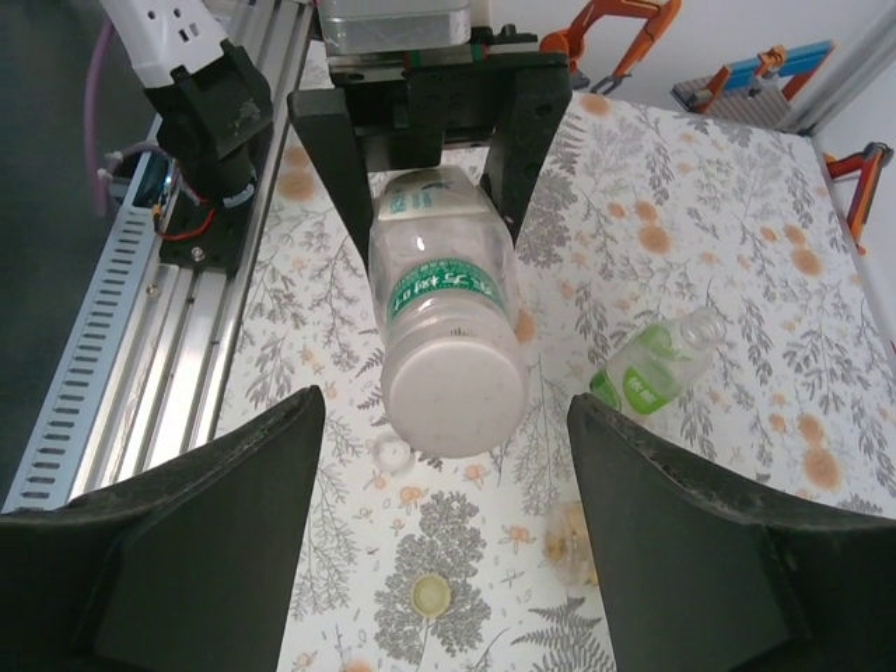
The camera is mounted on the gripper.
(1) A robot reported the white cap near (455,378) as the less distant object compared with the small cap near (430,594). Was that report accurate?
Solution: yes
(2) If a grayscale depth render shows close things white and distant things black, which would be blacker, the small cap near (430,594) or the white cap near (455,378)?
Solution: the small cap
